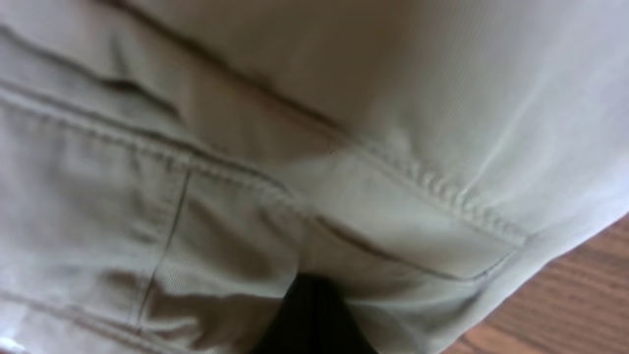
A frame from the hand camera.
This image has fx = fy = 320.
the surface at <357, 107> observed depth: 0.091 m
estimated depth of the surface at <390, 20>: 0.081 m
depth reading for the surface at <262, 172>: 0.100 m
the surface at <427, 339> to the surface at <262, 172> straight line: 0.089 m
